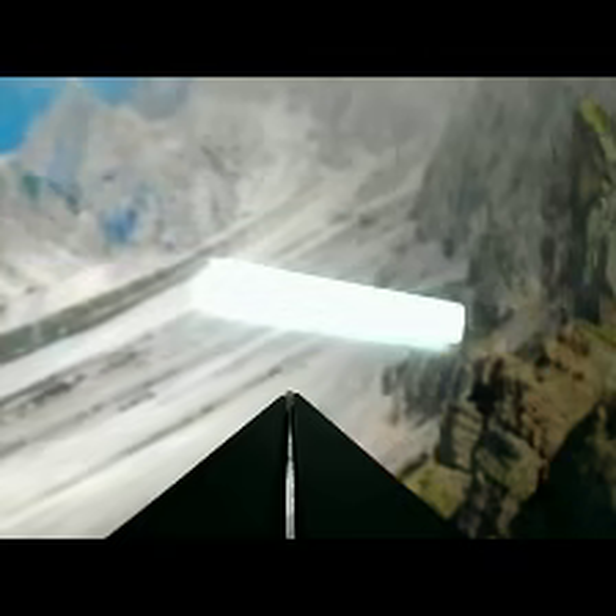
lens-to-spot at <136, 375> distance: 37.5 cm
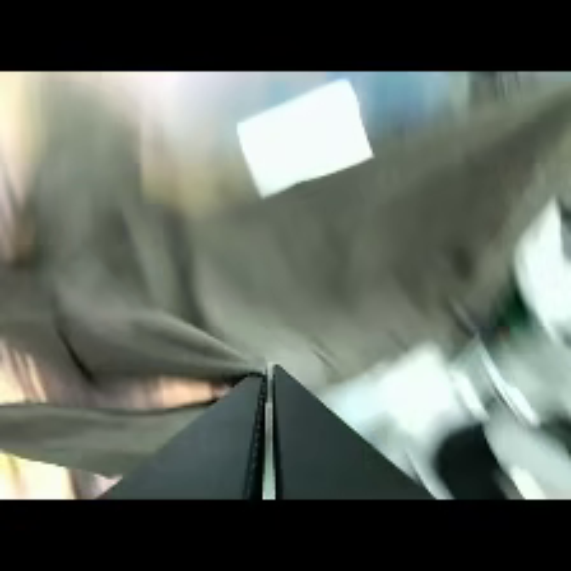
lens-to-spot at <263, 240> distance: 76.6 cm
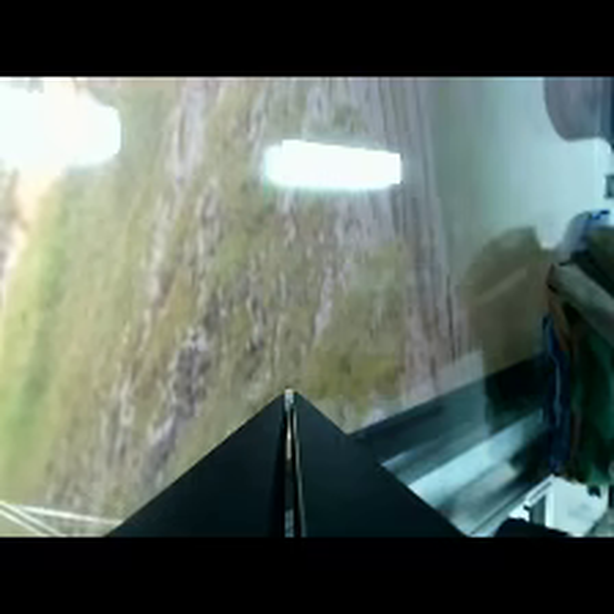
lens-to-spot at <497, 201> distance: 74.9 cm
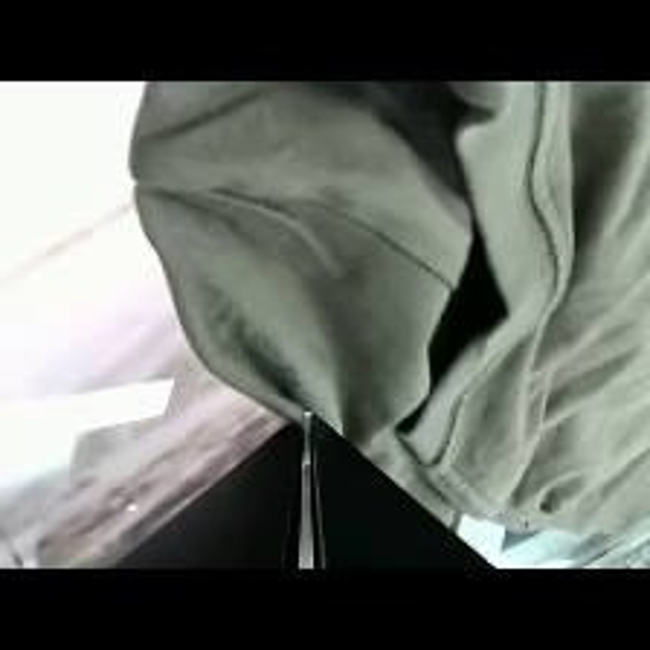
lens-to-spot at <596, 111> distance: 21.5 cm
